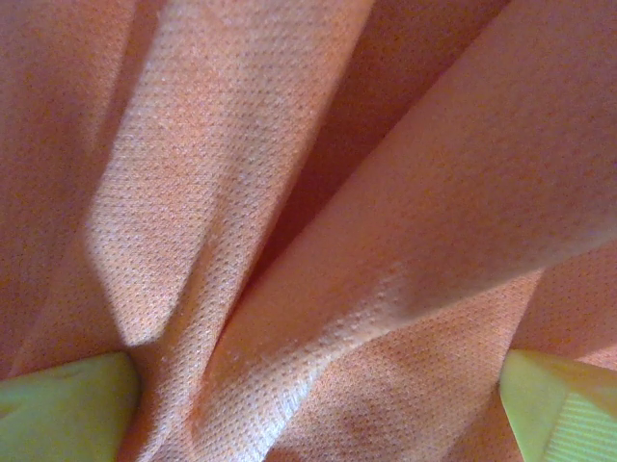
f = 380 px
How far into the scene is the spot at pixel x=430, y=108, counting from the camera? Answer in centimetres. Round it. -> 7
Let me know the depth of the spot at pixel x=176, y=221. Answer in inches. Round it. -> 3
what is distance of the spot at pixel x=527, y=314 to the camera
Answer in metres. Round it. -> 0.09
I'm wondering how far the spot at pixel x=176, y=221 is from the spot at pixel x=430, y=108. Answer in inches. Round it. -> 2
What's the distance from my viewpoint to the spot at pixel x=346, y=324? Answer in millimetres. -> 68
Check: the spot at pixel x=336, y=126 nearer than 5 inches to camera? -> Yes.
